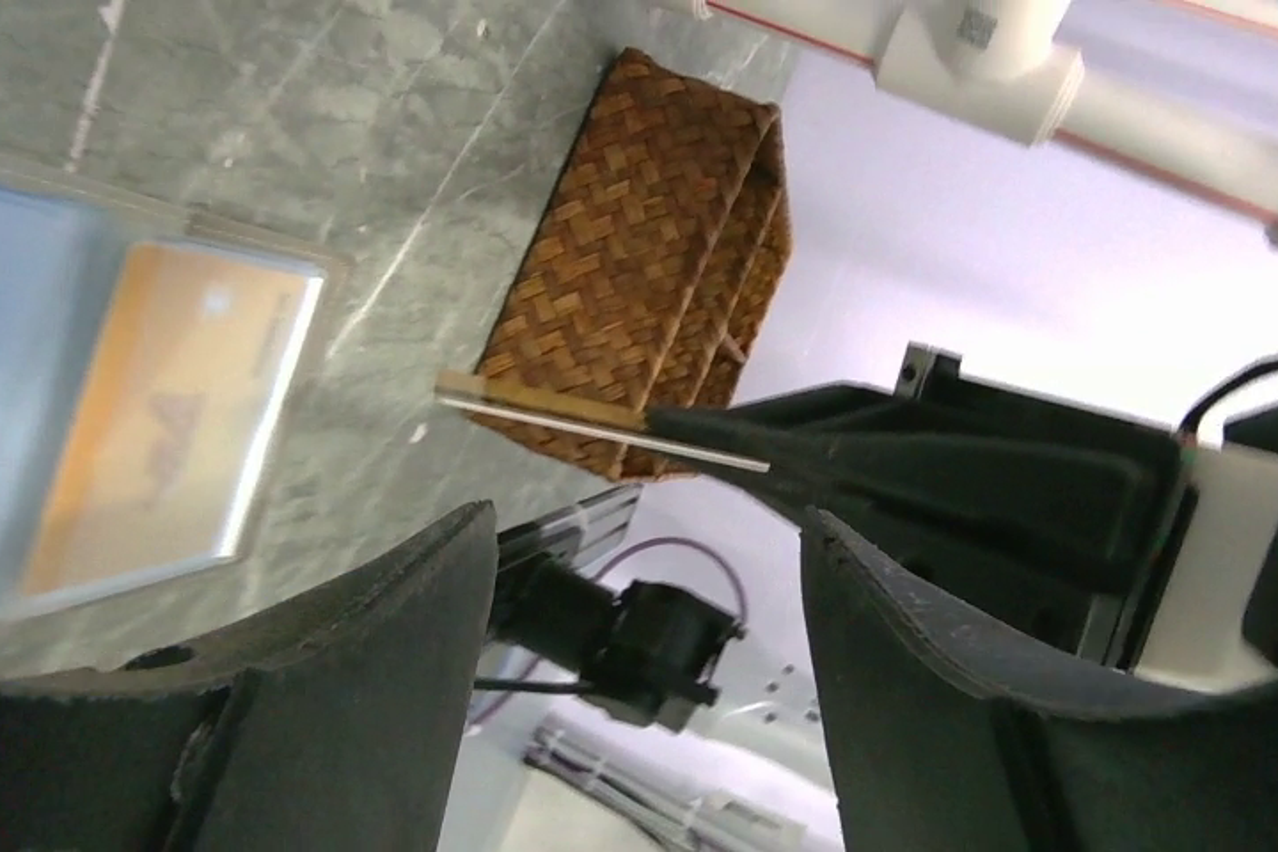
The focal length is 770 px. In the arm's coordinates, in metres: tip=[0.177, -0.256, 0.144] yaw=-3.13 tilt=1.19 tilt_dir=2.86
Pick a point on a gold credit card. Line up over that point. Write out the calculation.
Gold credit card: pixel (206, 318)
Going straight down, the gripper lands at: (145, 312)
Offset right in the picture ≈ 0.009 m
Offset up in the picture ≈ -0.014 m
Picture right, in the arm's axes = (cos(yaw), sin(yaw)) = (cos(-3.13), sin(-3.13)) = (-1.000, -0.012)
Picture up, in the arm's axes = (-sin(yaw), cos(yaw)) = (0.012, -1.000)
Move = offset right × picture right + offset up × picture up = 0.009 × (-1.000, -0.012) + (-0.014) × (0.012, -1.000) = (-0.009, 0.014) m
New position = tip + move = (0.177, -0.256) + (-0.009, 0.014) = (0.168, -0.242) m
Distance to move = √((-0.009)² + 0.014²) = 0.017 m
Lined up already (within 0.02 m)? 0.017 < 0.02, so yes
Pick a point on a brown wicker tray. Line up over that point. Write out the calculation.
Brown wicker tray: pixel (655, 258)
Going straight down, the gripper lands at: (145, 312)
Offset right in the picture ≈ 0.148 m
Offset up in the picture ≈ -0.138 m, ignoring height (the point only appears above the landing spot because of the viewpoint)
Picture right, in the arm's axes = (cos(yaw), sin(yaw)) = (cos(-3.13), sin(-3.13)) = (-1.000, -0.012)
Picture up, in the arm's axes = (-sin(yaw), cos(yaw)) = (0.012, -1.000)
Move = offset right × picture right + offset up × picture up = 0.148 × (-1.000, -0.012) + (-0.138) × (0.012, -1.000) = (-0.150, 0.136) m
New position = tip + move = (0.177, -0.256) + (-0.150, 0.136) = (0.027, -0.120) m
Distance to move = √((-0.150)² + 0.136²) = 0.202 m
Lined up already (within 0.02 m)? 0.202 ≥ 0.02, so no
